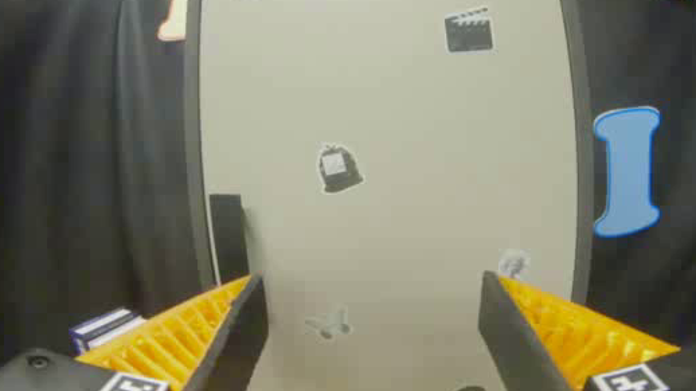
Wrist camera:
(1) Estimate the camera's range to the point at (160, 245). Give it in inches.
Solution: Roughly 39.5 inches from the viewpoint.
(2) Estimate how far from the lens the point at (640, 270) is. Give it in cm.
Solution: Close to 82.6 centimetres.
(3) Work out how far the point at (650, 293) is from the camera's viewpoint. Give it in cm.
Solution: It's roughly 83.1 centimetres from the lens.
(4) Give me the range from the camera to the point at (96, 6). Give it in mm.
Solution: Looks like 886 millimetres.
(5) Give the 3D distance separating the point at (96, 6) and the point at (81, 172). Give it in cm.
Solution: It's about 47.8 centimetres.
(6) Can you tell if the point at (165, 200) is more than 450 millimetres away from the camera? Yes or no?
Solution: yes
